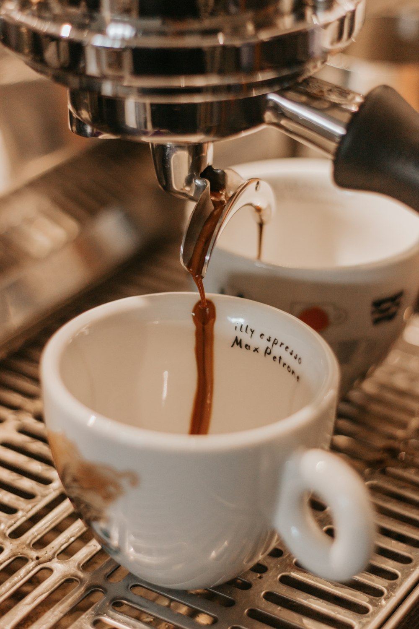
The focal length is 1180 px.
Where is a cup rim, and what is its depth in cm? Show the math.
Location: (163, 437)
Endpoints: (40, 372), (329, 404)
Span in the image = sqrt((329 - 40)^2 + (404 - 372)^2) = 291 px
Physical span: about 8.1 cm
Depth = focal length * physical span / span in the image = 1180 * 8.1 / 291 = 32.8 cm
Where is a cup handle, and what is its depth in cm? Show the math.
Location: (342, 510)
Endpoints: (306, 450), (345, 580)
Span in the image = sqrt((345 - 306)^2 + (580 - 450)^2) = 136 px
Physical span: about 3.7 cm
Depth = focal length * physical span / span in the image = 1180 * 3.7 / 136 = 32.1 cm
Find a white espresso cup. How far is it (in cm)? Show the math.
Location: (215, 471)
Endpoints: (46, 345), (371, 547)
Span in the image = sqrt((371 - 46)^2 + (547 - 345)^2) = 383 px
Physical span: about 10.9 cm
Depth = focal length * physical span / span in the image = 1180 * 10.9 / 383 = 33.6 cm
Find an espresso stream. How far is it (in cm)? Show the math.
Location: (206, 319)
Endpoints: (197, 432), (217, 195)
Span in the image = sqrt((217 - 197)^2 + (432 - 195)^2) = 238 px
Physical span: about 7.8 cm
Depth = focal length * physical span / span in the image = 1180 * 7.8 / 238 = 38.7 cm
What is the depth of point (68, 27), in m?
0.310
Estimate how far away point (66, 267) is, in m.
0.504
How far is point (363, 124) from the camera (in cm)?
34.0
